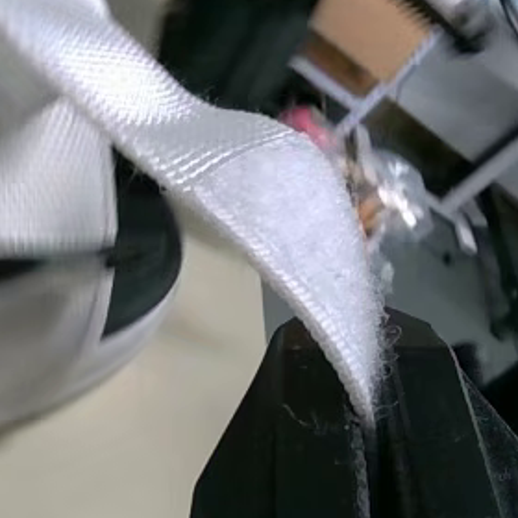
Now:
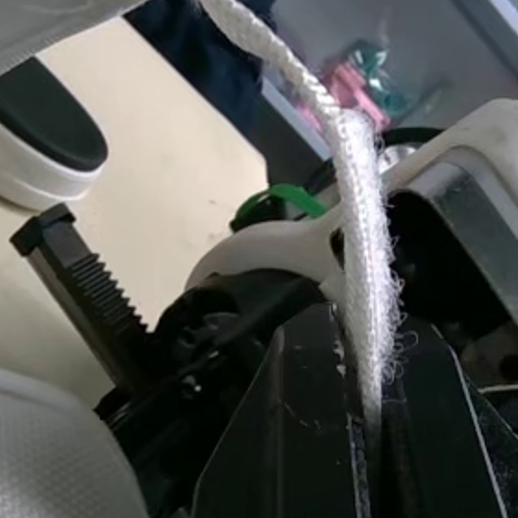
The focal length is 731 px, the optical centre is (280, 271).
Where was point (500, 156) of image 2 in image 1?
out of view
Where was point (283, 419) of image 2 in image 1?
on the gripper
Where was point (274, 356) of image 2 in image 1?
on the gripper
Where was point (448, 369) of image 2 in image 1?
on the gripper
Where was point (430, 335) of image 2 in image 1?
on the gripper
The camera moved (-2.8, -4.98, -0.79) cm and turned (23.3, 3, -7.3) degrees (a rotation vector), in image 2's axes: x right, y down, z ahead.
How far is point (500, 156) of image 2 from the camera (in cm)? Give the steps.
In image 1: out of view, so can't triangulate
Depth by eye ~ 11.9 cm
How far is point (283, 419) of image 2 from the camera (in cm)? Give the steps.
In image 1: it moves with the camera, so can't triangulate
Depth by eye ~ 6.7 cm
